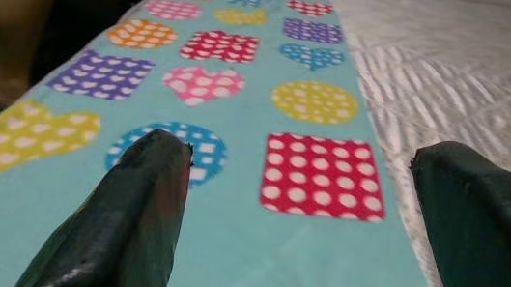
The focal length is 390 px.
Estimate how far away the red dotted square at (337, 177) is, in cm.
45.7
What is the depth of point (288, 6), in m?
1.011
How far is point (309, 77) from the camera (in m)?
0.679
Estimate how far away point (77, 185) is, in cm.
40.0
